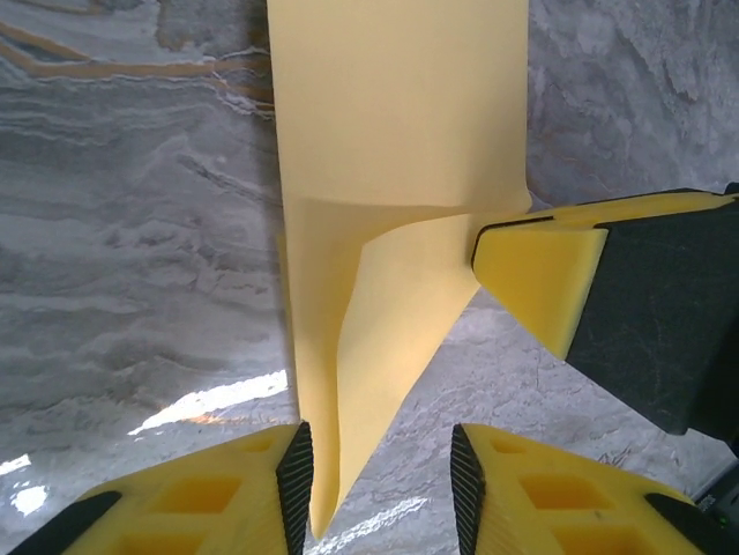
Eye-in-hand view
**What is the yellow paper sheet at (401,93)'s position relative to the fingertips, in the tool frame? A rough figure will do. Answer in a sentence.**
To land the fingertips on the yellow paper sheet, translate the gripper 1cm to the right, 6cm up and 7cm forward.

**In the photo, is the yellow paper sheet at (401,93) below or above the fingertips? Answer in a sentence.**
In the photo, the yellow paper sheet at (401,93) is above the fingertips.

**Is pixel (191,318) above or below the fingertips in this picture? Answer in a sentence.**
In the picture, pixel (191,318) is above the fingertips.

